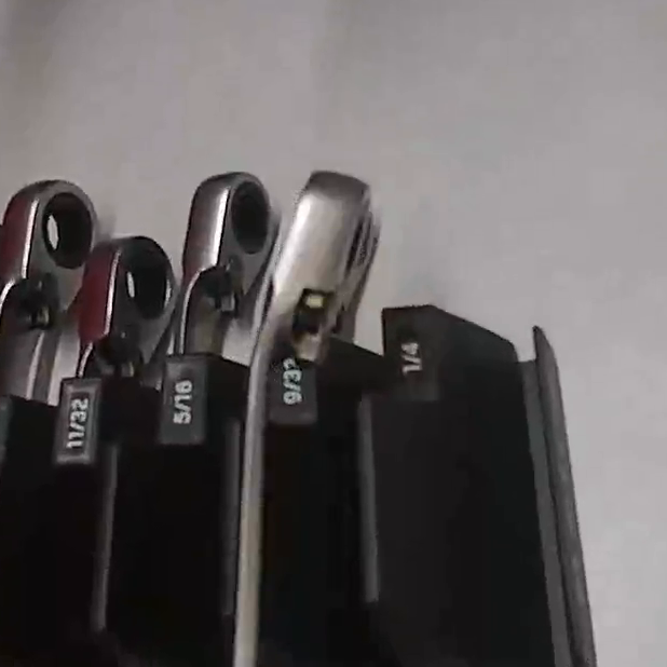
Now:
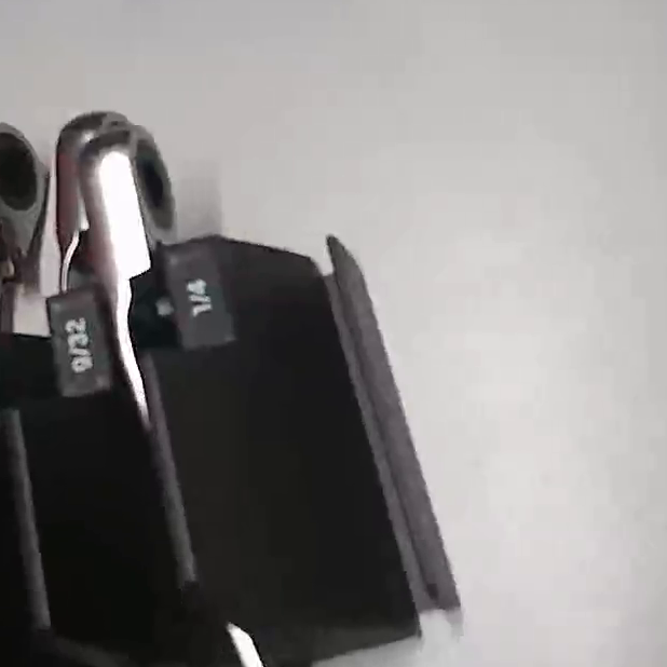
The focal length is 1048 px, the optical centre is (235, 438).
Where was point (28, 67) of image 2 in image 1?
[252, 121]
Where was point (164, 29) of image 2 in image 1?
[380, 105]
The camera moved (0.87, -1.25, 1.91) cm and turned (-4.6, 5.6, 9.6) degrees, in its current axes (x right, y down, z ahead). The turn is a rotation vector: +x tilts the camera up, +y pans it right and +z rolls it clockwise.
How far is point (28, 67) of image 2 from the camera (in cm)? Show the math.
Same point in image 1: (252, 121)
Lens distortion: small
Without the rotation = (252, 121) rotated by (4.6, -5.6, -9.6) degrees = (87, 35)
Shift in x = 87 - 28 = 59 px
Pixels from centre = 87 - 235 = -148 px
Depth = (focal length * move right - pixels from centre * move ahead) / shift = (1048 * 0.87 - (-148) * 1.91) / 59 = (911.76 - (-282.68)) / 59 = 1194.44 / 59 = 20.2 cm
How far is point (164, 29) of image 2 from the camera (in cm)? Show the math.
Same point in image 1: (380, 105)
Lens distortion: small
Without the rotation = (380, 105) rotated by (4.6, -5.6, -9.6) degrees = (214, 1)
Shift in x = 214 - 164 = 50 px
Pixels from centre = 214 - 235 = -21 px
Depth = (focal length * move right - pixels from centre * move ahead) / shift = (1048 * 0.87 - (-21) * 1.91) / 50 = (911.76 - (-40.11)) / 50 = 951.87 / 50 = 19.0 cm
